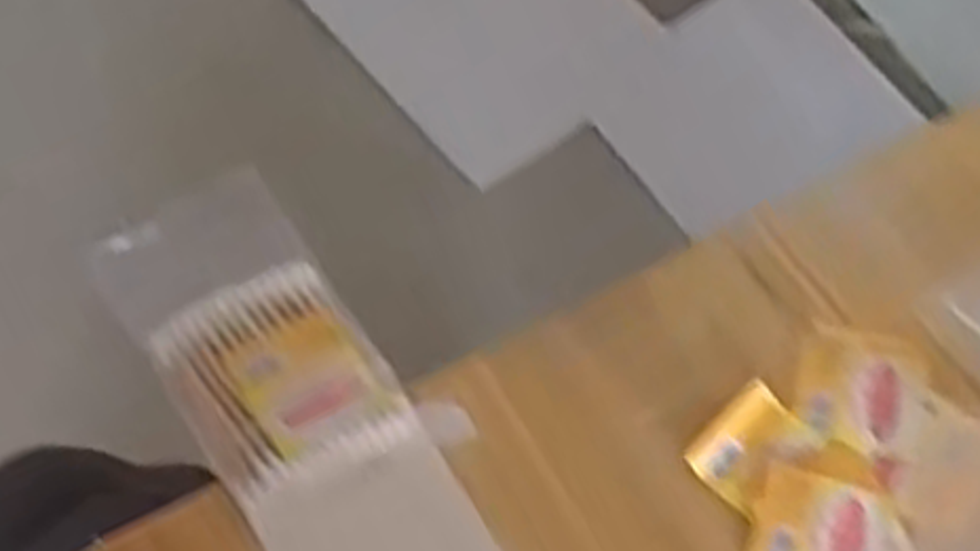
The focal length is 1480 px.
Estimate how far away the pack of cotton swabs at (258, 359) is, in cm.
48.2
